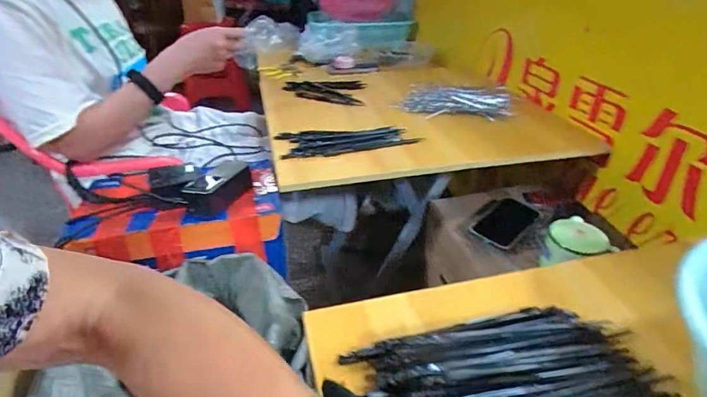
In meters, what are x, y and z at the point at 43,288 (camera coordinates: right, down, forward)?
(-0.146, 0.042, 0.207)

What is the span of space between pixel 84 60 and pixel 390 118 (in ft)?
1.946

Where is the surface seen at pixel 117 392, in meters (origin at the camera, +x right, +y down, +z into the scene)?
(-0.295, 0.242, 0.548)

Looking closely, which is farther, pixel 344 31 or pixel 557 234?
pixel 344 31

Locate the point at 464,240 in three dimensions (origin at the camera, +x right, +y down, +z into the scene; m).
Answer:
(0.199, 0.075, 0.784)

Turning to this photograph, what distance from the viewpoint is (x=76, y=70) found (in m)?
0.773

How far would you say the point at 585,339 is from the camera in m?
0.378

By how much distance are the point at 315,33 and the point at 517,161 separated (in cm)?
84.6

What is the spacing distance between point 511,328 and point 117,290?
12.51 inches

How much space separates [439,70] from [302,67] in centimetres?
39.9

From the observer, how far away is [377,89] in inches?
46.85

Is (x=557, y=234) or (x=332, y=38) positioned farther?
(x=332, y=38)

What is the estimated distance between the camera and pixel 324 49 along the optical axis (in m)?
1.383

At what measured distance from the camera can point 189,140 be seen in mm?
944

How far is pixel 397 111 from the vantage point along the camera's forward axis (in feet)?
3.067

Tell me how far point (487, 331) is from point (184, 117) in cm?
92.7

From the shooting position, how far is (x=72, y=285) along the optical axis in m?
0.226

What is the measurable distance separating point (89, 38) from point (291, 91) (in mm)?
410

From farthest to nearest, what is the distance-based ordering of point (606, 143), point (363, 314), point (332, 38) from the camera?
point (332, 38)
point (606, 143)
point (363, 314)

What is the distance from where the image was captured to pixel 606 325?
39.7 cm

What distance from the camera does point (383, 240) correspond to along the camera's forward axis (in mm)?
1351

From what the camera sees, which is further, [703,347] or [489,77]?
[489,77]

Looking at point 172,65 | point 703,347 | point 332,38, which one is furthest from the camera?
point 332,38
